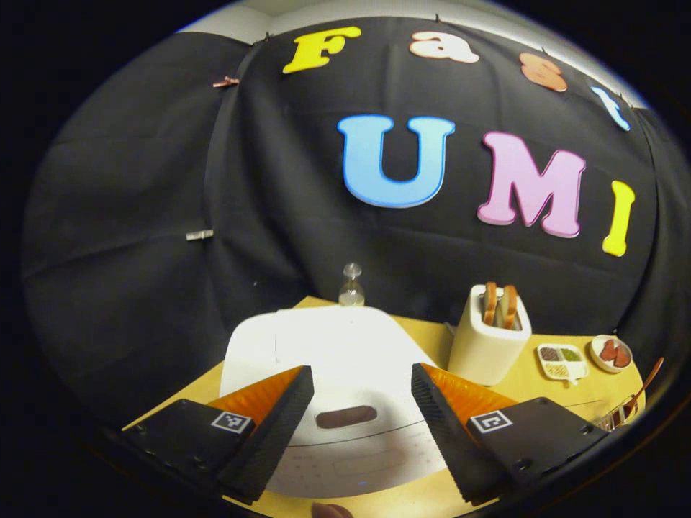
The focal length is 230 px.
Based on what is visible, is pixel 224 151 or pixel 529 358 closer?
pixel 529 358

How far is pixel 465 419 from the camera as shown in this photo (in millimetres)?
67

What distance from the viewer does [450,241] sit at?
0.583 m

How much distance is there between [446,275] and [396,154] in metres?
0.412

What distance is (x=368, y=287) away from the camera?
2.277 ft

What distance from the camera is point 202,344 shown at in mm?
790

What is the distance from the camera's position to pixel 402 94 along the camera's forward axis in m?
0.491

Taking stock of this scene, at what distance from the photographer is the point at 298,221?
696 mm

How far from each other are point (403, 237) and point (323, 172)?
1.046 feet

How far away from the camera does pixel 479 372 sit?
32.7 cm

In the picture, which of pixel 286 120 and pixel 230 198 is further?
pixel 230 198

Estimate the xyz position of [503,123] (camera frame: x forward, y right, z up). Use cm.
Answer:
(42.5, 43.7, 44.3)

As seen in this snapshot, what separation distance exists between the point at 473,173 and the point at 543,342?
59.1 cm

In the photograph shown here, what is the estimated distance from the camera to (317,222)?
0.681 meters

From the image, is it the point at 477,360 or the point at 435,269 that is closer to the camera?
the point at 477,360

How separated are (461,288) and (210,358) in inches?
41.88

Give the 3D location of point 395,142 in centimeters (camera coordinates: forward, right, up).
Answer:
(54.8, 13.2, 36.4)

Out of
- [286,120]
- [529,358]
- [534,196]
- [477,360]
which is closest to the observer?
[477,360]

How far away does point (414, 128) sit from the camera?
518 mm

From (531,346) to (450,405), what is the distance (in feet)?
1.978

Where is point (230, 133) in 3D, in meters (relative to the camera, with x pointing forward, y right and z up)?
(0.677, -0.447, 0.542)

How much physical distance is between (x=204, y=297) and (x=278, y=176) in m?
0.608

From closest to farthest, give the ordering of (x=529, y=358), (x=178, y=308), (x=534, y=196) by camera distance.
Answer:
(x=529, y=358) → (x=534, y=196) → (x=178, y=308)
